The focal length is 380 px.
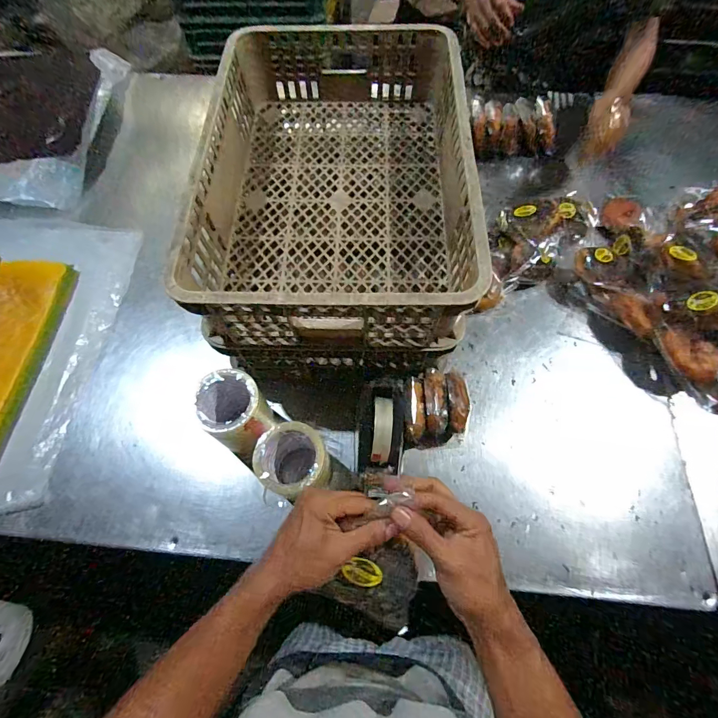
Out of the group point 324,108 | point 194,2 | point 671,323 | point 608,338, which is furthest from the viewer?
point 194,2

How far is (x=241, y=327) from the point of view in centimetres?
55.3

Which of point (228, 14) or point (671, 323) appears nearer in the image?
point (671, 323)

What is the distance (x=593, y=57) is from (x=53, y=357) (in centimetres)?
145.9

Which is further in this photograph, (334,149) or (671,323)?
(334,149)

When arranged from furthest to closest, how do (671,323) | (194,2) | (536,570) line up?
(194,2), (671,323), (536,570)

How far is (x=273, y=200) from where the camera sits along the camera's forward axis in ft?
2.348

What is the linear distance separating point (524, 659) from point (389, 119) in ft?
2.959

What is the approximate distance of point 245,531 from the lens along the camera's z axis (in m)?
0.616

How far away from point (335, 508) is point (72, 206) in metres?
0.979

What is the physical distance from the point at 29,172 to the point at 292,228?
26.68 inches

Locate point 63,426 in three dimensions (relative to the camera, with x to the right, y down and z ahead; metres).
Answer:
(-0.525, 0.121, 0.684)

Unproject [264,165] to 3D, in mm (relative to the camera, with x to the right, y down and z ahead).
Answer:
(-186, -382, 761)

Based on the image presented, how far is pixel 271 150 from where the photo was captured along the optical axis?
0.779 m

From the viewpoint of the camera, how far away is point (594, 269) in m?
0.735

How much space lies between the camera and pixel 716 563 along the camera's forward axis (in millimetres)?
583

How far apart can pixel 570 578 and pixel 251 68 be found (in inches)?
43.04

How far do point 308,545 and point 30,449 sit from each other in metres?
0.603

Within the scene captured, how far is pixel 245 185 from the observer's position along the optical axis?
0.730 meters

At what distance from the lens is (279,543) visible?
1.162 feet

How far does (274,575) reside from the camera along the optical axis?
0.342 meters

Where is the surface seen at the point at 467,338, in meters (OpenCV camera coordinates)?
(0.212, -0.039, 0.753)
